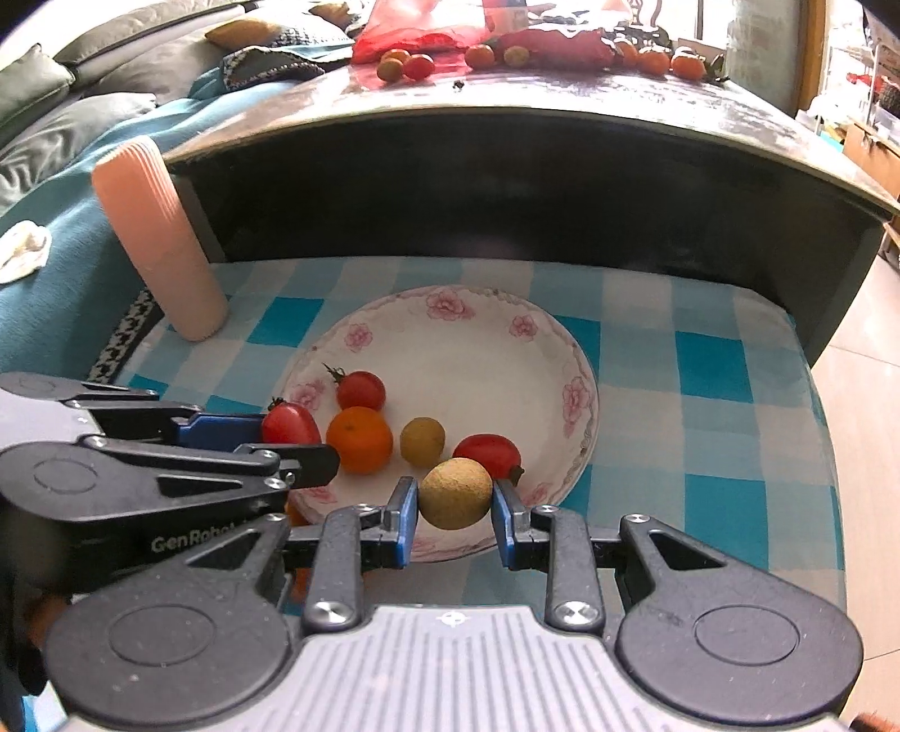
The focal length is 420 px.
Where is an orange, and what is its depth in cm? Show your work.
Pixel: (360, 436)
Opposite edges: (342, 410), (378, 469)
Size in the image = √((378 - 342)² + (469 - 410)²) = 69 px
True size ≈ 3.7 cm
Distance = focal length · true size / size in the image = 420 · 3.7 / 69 = 22.5 cm
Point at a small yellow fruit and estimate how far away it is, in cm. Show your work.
Pixel: (454, 494)
Opposite edges: (455, 458), (455, 529)
Size in the image = 529 - 458 = 71 px
True size ≈ 2.4 cm
Distance = focal length · true size / size in the image = 420 · 2.4 / 71 = 14.2 cm
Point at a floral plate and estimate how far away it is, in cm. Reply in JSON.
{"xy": [473, 359], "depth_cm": 26.9}
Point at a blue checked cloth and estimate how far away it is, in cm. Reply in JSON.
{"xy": [714, 441], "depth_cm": 21.9}
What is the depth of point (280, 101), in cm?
35.7
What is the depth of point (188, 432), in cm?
15.0
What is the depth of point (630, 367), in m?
0.260
